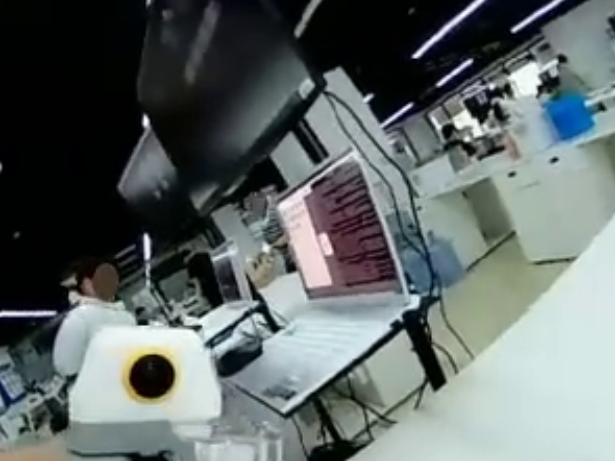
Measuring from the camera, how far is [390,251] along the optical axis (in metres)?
0.61

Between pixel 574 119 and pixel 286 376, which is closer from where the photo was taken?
pixel 286 376

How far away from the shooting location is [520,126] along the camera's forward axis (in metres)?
2.70

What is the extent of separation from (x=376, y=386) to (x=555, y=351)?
156.3cm

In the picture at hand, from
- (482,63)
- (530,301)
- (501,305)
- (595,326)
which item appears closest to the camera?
(595,326)

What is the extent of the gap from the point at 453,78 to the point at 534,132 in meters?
3.19

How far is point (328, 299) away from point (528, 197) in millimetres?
2344

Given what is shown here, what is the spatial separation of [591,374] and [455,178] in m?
3.42

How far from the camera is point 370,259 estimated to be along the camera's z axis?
66.4 centimetres

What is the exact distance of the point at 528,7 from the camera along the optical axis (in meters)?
4.66

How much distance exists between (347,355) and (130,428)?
423 millimetres

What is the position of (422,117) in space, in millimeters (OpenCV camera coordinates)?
(1523, -1514, 5529)

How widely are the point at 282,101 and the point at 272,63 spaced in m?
0.05

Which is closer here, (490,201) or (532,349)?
(532,349)

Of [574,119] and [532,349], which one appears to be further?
[574,119]

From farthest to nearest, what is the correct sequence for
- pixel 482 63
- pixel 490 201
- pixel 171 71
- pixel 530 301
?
pixel 482 63 → pixel 490 201 → pixel 530 301 → pixel 171 71

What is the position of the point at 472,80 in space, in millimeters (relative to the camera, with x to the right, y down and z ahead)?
(2203, -2048, 5298)

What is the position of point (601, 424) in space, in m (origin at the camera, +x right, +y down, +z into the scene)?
(0.310, 0.169, 0.340)

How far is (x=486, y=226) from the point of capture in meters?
3.79

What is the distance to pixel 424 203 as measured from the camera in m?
3.73

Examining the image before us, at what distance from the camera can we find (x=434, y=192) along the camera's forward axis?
3621 millimetres

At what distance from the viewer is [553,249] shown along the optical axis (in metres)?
2.60

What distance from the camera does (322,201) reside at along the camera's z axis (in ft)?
2.44
